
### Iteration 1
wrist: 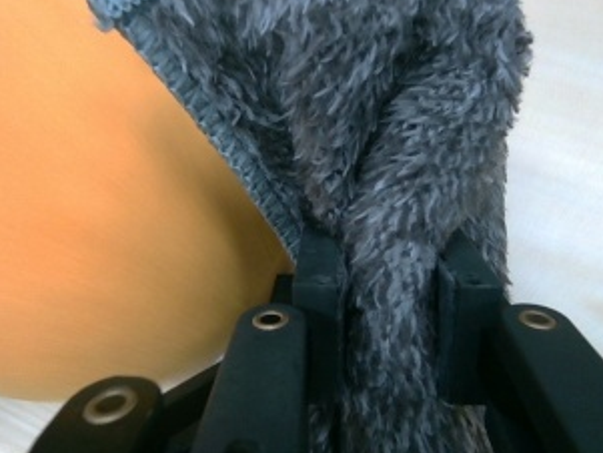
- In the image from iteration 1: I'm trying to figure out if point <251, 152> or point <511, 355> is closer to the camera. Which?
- point <511, 355>
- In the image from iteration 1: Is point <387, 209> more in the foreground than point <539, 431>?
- no

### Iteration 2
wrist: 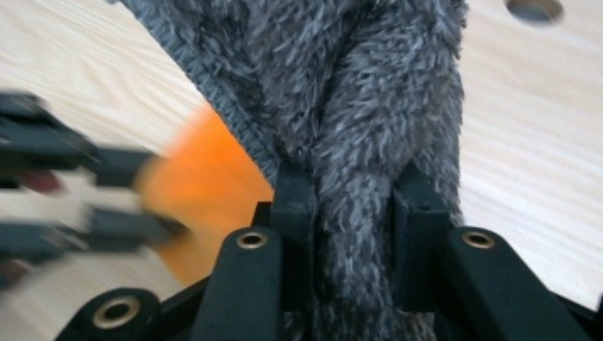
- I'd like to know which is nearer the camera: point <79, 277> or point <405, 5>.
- point <405, 5>
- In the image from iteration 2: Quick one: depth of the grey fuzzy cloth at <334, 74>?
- 8.8 cm

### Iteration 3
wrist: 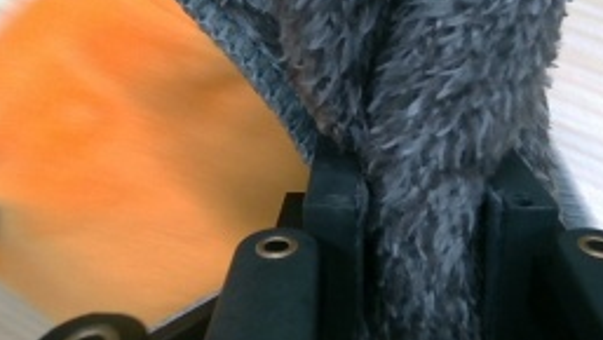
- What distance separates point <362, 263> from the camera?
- 7.7 cm
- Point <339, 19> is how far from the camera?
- 7.8 cm

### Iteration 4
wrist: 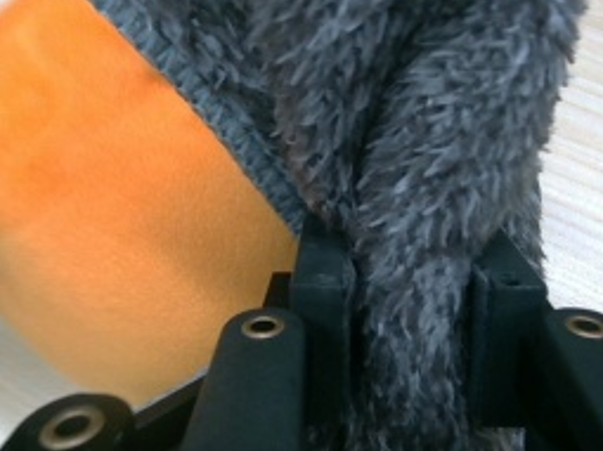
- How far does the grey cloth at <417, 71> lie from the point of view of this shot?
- 7.9 cm
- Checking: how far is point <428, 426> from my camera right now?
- 7.8 cm
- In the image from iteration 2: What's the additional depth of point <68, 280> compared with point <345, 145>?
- 14.7 cm

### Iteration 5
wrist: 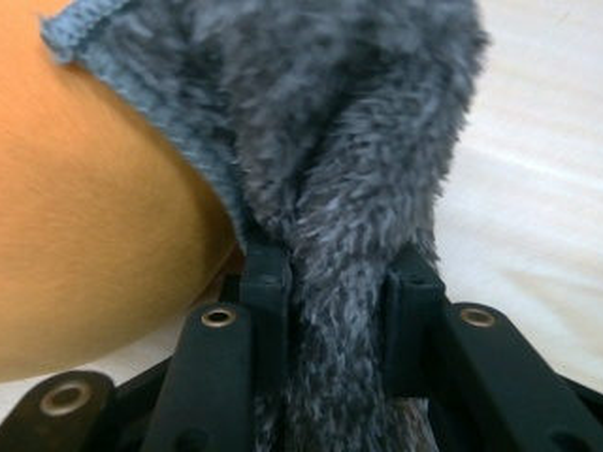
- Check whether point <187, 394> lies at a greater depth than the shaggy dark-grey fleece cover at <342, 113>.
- no

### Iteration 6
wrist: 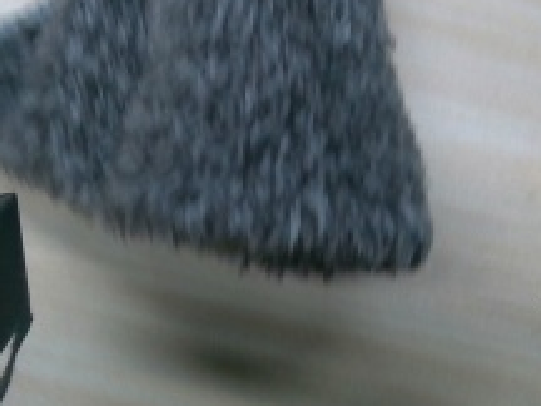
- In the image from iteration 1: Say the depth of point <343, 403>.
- 7.8 cm
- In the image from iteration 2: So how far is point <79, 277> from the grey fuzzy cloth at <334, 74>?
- 22.2 cm
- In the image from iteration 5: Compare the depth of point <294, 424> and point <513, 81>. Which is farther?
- point <513, 81>
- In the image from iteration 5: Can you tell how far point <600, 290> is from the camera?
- 14.6 cm
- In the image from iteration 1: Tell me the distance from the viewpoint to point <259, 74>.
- 8.1 cm
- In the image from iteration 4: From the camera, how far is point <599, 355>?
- 6.1 cm
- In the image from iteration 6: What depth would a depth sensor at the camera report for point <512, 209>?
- 14.6 cm
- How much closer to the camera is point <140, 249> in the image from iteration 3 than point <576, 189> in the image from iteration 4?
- 8.3 cm
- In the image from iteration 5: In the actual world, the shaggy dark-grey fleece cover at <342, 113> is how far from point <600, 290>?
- 12.6 cm
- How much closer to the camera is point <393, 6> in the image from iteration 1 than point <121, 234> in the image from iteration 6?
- 6.1 cm
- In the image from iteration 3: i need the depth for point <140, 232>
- 11.9 cm
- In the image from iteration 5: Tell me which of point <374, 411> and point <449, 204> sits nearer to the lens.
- point <374, 411>
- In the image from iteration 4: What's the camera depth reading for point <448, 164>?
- 7.7 cm
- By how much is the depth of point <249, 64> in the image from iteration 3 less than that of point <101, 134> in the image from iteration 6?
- 4.3 cm
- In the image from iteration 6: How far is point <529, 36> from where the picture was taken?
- 16.5 cm
